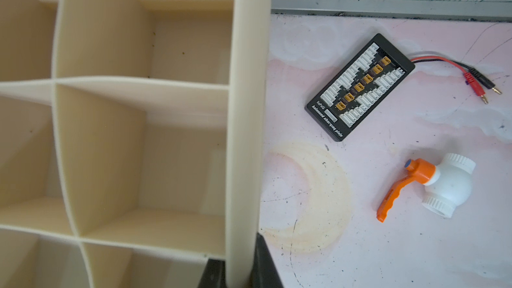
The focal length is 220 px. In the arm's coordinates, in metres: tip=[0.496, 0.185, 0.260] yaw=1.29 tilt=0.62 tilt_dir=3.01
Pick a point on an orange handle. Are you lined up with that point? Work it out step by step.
Orange handle: at (421, 170)
Where the gripper would land if lowered straight down: (237, 250)
Offset right in the picture ≈ 0.219 m
Offset up in the picture ≈ 0.026 m
Picture right, in the arm's axes = (cos(yaw), sin(yaw)) = (cos(1.29), sin(1.29)) = (0.277, 0.961)
Picture up, in the arm's axes = (-sin(yaw), cos(yaw)) = (-0.961, 0.277)
Move = offset right · picture right + offset up · picture up = 0.219 · (0.277, 0.961) + 0.026 · (-0.961, 0.277) = (0.036, 0.218) m
Goal = tip + move = (0.496, 0.185) + (0.036, 0.218) = (0.532, 0.403) m
Length of the move = √(0.036² + 0.218²) = 0.221 m
Lined up (within 0.02 m)? 0.221 ≥ 0.02, so no
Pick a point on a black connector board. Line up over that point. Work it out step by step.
Black connector board: at (378, 67)
Where the gripper would land if lowered straight down: (237, 250)
Offset right in the picture ≈ 0.176 m
Offset up in the picture ≈ 0.157 m
Picture right, in the arm's axes = (cos(yaw), sin(yaw)) = (cos(1.29), sin(1.29)) = (0.277, 0.961)
Picture up, in the arm's axes = (-sin(yaw), cos(yaw)) = (-0.961, 0.277)
Move = offset right · picture right + offset up · picture up = 0.176 · (0.277, 0.961) + 0.157 · (-0.961, 0.277) = (-0.102, 0.213) m
Goal = tip + move = (0.496, 0.185) + (-0.102, 0.213) = (0.394, 0.398) m
Length of the move = √((-0.102)² + 0.213²) = 0.236 m
Already lined up (within 0.02 m)? 0.236 ≥ 0.02, so no
